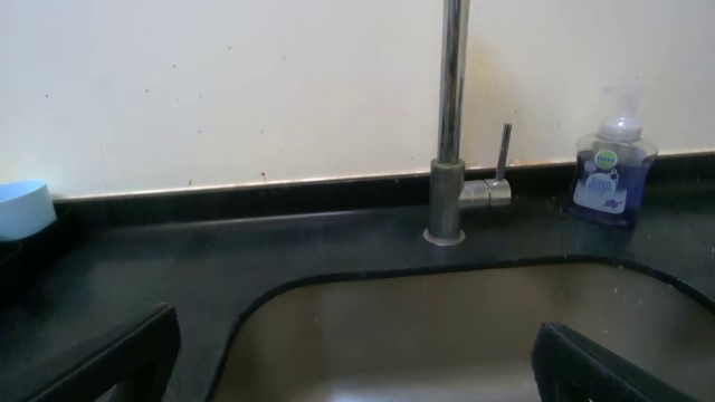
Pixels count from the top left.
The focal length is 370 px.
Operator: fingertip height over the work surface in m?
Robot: 0.178
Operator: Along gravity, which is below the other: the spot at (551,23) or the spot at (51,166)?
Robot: spot at (51,166)
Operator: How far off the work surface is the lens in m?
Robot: 0.254
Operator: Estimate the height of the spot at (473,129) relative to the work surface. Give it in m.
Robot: 0.101
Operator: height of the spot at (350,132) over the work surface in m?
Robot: 0.109
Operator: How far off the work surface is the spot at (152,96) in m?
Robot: 0.170
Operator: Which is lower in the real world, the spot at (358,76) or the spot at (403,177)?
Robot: spot at (403,177)
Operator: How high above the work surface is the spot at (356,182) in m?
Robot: 0.045
